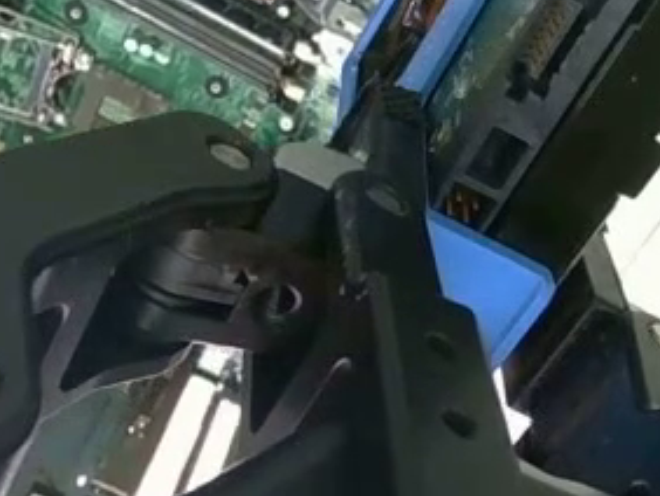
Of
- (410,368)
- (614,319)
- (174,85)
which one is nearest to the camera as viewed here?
(410,368)

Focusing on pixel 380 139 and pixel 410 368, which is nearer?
pixel 410 368

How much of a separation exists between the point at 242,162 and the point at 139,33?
364 millimetres

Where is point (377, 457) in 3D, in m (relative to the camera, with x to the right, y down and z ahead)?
(0.004, 0.017, 0.076)

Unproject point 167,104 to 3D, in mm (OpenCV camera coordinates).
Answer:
(-81, -72, 474)

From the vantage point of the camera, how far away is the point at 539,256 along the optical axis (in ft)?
0.419

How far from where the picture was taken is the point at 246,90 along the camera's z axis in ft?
1.520

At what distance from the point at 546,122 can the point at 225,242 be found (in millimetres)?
44

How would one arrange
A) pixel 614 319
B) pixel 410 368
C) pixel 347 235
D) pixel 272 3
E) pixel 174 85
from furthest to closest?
pixel 174 85, pixel 272 3, pixel 614 319, pixel 347 235, pixel 410 368

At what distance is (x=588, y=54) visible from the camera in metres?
0.114

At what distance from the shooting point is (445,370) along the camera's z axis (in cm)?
8.6

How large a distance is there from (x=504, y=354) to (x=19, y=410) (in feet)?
0.249

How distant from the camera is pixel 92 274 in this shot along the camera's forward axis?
0.098 metres

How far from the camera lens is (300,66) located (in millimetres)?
443

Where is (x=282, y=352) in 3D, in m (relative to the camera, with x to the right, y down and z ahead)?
(-0.006, 0.012, 0.113)

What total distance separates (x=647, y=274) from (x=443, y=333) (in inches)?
17.38

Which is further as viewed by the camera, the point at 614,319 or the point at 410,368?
the point at 614,319

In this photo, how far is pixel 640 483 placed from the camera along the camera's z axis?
0.322 feet

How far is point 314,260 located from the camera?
117mm

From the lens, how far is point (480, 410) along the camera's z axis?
84 millimetres

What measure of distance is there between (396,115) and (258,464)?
7.5cm

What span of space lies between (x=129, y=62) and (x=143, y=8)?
0.032 m

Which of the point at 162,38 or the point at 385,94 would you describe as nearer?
the point at 385,94
